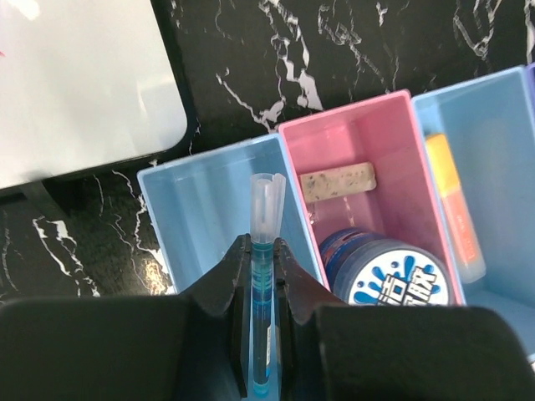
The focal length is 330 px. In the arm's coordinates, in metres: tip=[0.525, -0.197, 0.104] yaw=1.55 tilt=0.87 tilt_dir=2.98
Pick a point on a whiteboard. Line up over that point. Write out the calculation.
Whiteboard: at (89, 96)
Going straight down, the gripper lands at: (264, 245)
Offset right in the image ≈ -0.087 m
Offset up in the image ≈ 0.073 m
Image right, in the arm's axes = (cos(yaw), sin(yaw)) = (cos(1.55), sin(1.55)) = (0.021, 1.000)
Image up, in the arm's axes = (-sin(yaw), cos(yaw)) = (-1.000, 0.021)
Move = offset right × image right + offset up × image up = -0.087 × (0.021, 1.000) + 0.073 × (-1.000, 0.021) = (-0.075, -0.085) m
Target = tip + move = (0.525, -0.197) + (-0.075, -0.085) = (0.450, -0.282) m
Length of the move = √((-0.075)² + (-0.085)²) = 0.113 m
Lined up to begin with (within 0.02 m)? 0.113 ≥ 0.02, so no
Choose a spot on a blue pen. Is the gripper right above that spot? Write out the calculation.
Blue pen: at (268, 187)
Going straight down, the gripper lands at: (264, 245)
Offset right in the image ≈ -0.001 m
Offset up in the image ≈ 0.026 m
Image right, in the arm's axes = (cos(yaw), sin(yaw)) = (cos(1.55), sin(1.55)) = (0.021, 1.000)
Image up, in the arm's axes = (-sin(yaw), cos(yaw)) = (-1.000, 0.021)
Move = offset right × image right + offset up × image up = -0.001 × (0.021, 1.000) + 0.026 × (-1.000, 0.021) = (-0.026, 0.000) m
Target = tip + move = (0.525, -0.197) + (-0.026, 0.000) = (0.499, -0.197) m
Length of the move = √((-0.026)² + 0.000²) = 0.026 m
Lined up (within 0.02 m)? 0.026 ≥ 0.02, so no
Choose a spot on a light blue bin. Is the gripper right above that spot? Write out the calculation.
Light blue bin: at (483, 114)
Going straight down, the gripper lands at: (264, 245)
Offset right in the image ≈ 0.153 m
Offset up in the image ≈ 0.079 m
Image right, in the arm's axes = (cos(yaw), sin(yaw)) = (cos(1.55), sin(1.55)) = (0.021, 1.000)
Image up, in the arm's axes = (-sin(yaw), cos(yaw)) = (-1.000, 0.021)
Move = offset right × image right + offset up × image up = 0.153 × (0.021, 1.000) + 0.079 × (-1.000, 0.021) = (-0.076, 0.155) m
Target = tip + move = (0.525, -0.197) + (-0.076, 0.155) = (0.449, -0.042) m
Length of the move = √((-0.076)² + 0.155²) = 0.173 m
Lined up (within 0.02 m)? 0.173 ≥ 0.02, so no
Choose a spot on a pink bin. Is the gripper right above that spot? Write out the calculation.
Pink bin: at (374, 129)
Going straight down, the gripper lands at: (264, 245)
Offset right in the image ≈ 0.081 m
Offset up in the image ≈ 0.068 m
Image right, in the arm's axes = (cos(yaw), sin(yaw)) = (cos(1.55), sin(1.55)) = (0.021, 1.000)
Image up, in the arm's axes = (-sin(yaw), cos(yaw)) = (-1.000, 0.021)
Move = offset right × image right + offset up × image up = 0.081 × (0.021, 1.000) + 0.068 × (-1.000, 0.021) = (-0.066, 0.082) m
Target = tip + move = (0.525, -0.197) + (-0.066, 0.082) = (0.459, -0.115) m
Length of the move = √((-0.066)² + 0.082²) = 0.105 m
Lined up (within 0.02 m)? 0.105 ≥ 0.02, so no
